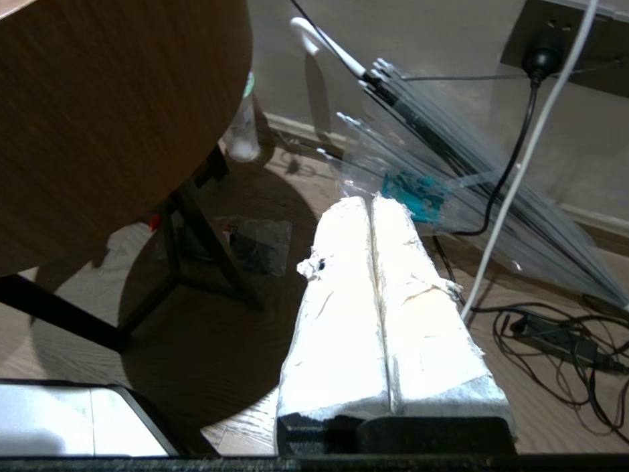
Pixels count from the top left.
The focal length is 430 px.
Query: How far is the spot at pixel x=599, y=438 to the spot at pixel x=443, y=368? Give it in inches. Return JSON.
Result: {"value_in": 30}
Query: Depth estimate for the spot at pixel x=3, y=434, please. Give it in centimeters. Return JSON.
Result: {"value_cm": 42}
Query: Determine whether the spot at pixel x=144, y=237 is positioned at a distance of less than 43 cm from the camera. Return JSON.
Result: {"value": false}
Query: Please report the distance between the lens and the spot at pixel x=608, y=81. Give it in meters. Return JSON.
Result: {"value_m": 0.48}
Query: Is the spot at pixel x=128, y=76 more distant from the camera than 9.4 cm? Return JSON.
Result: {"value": true}
